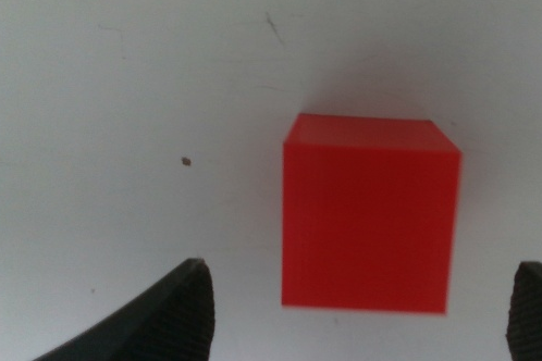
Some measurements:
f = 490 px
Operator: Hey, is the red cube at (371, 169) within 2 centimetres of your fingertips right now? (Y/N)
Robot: N
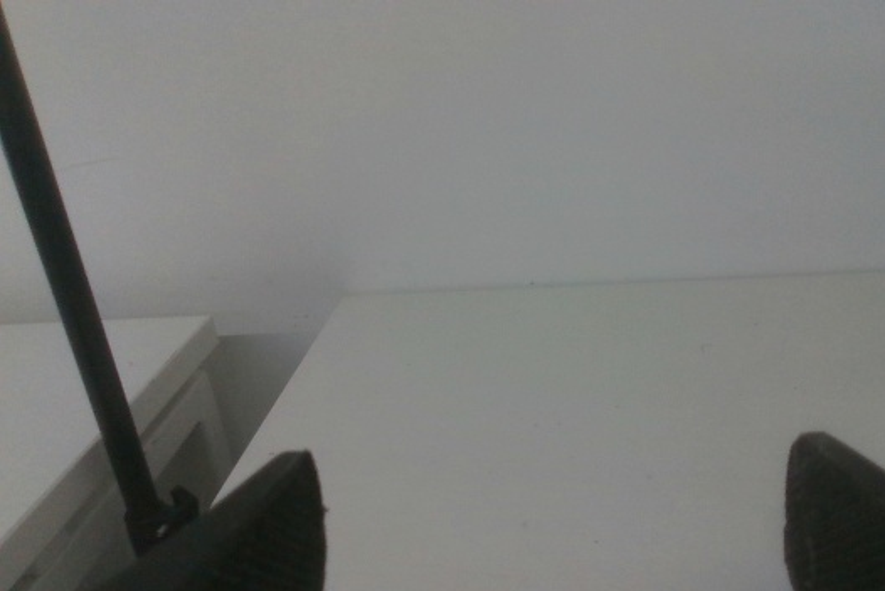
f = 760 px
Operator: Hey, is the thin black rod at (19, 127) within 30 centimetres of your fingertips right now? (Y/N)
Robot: N
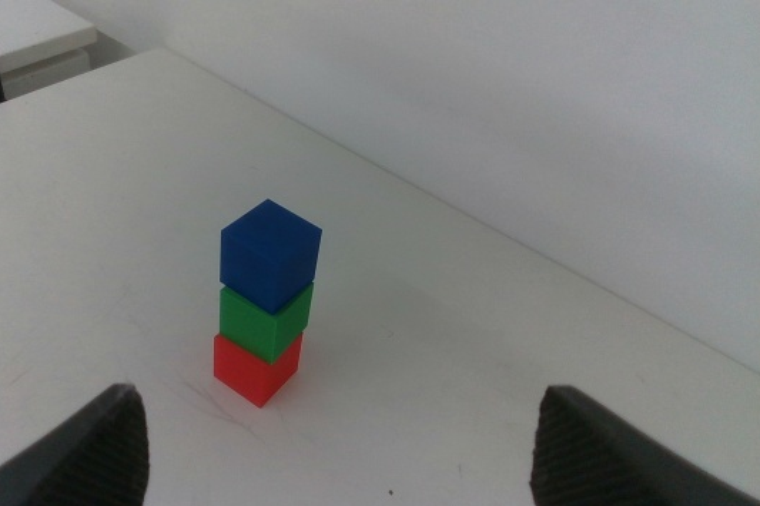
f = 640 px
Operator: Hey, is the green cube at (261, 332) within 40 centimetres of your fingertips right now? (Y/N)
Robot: Y
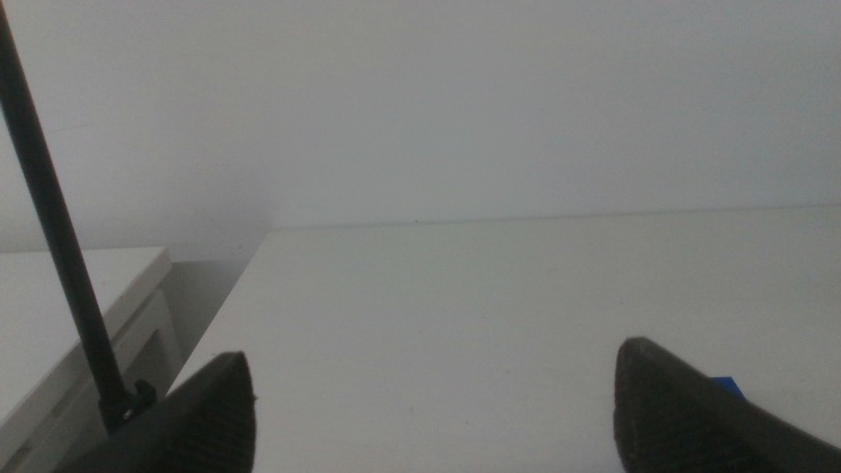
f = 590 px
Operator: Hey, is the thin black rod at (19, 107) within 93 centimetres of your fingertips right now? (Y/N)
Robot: Y
